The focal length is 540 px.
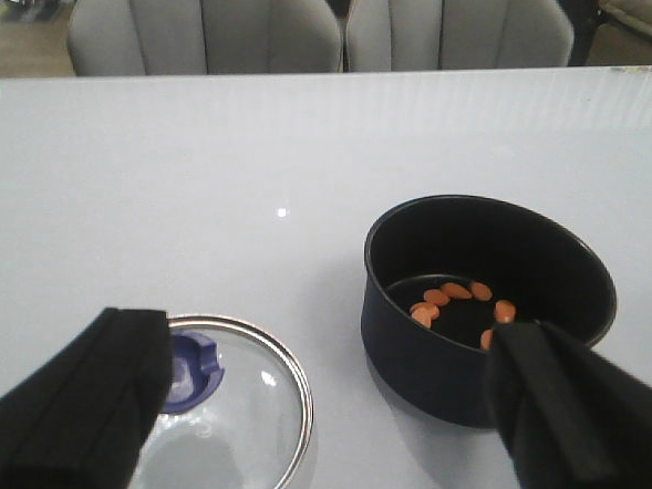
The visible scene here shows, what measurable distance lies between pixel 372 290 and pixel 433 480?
0.124 m

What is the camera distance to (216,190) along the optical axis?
580 mm

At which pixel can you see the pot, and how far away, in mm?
(483,300), 460 mm

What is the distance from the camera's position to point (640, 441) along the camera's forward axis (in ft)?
0.231

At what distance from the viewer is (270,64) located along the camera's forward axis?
3.494ft

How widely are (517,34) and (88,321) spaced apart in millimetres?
1015

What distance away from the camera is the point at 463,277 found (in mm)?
478

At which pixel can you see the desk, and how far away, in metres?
[257, 152], 0.650 metres

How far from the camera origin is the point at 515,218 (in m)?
0.426

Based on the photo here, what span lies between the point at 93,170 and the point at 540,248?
1.517ft

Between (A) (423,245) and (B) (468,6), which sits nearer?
(A) (423,245)

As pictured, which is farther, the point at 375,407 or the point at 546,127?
the point at 546,127

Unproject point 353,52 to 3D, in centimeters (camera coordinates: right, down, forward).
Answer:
(5.3, -36.4, 102.0)

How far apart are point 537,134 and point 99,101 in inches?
23.23

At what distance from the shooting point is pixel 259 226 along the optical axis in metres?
0.536

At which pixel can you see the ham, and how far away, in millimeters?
(455, 289), 466 millimeters

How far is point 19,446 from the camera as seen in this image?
7.2 cm

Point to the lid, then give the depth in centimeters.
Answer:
(229, 429), 36.5 centimeters

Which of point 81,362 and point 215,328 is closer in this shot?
point 81,362

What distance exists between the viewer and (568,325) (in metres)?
0.392

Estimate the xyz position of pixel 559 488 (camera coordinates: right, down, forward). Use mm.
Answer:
(32, 34, 76)
